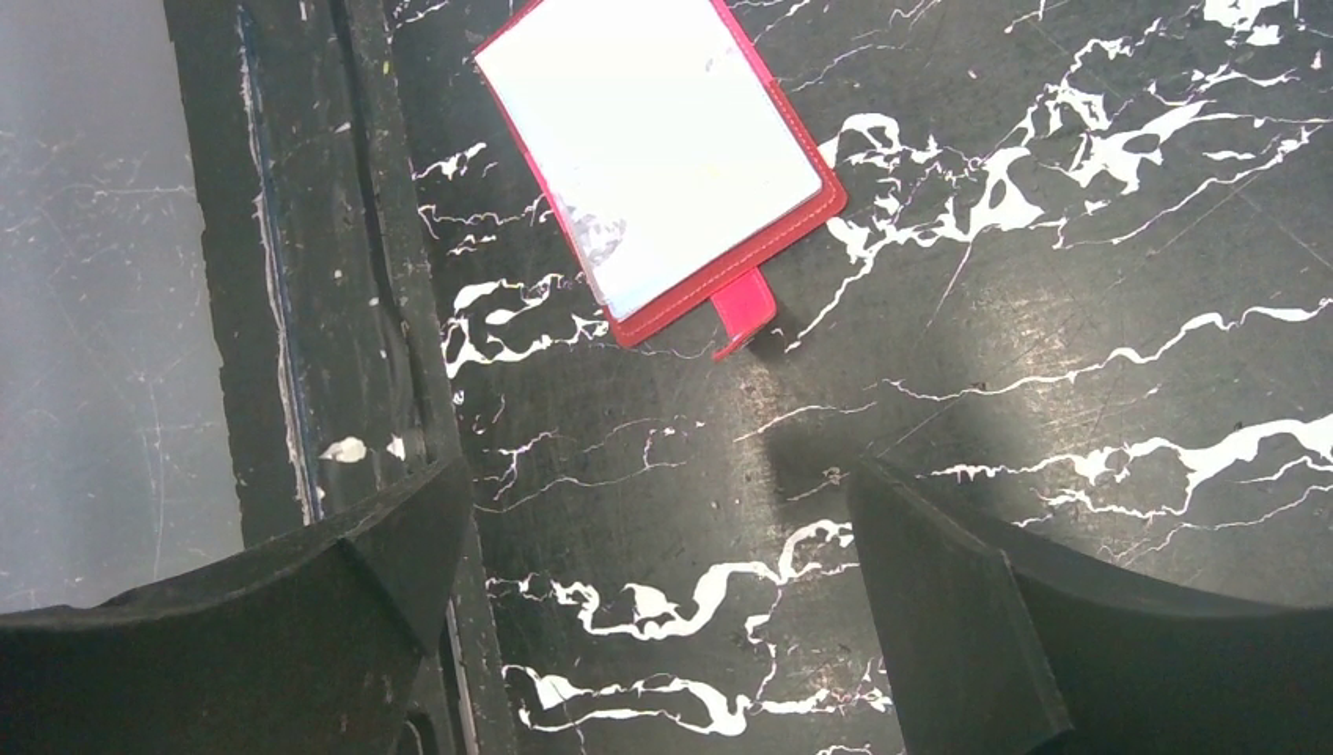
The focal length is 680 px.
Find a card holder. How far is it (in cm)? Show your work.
Pixel: (785, 205)
Edges: (554, 215), (786, 98)
Size in the image = √((786 - 554)² + (215 - 98)²) = 260 px
Actual size ≈ 10.3 cm
Depth = focal length × actual size / size in the image = 680 × 10.3 / 260 = 26.9 cm
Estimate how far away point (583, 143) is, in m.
0.283
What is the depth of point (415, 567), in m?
0.118
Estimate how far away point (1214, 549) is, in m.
0.202
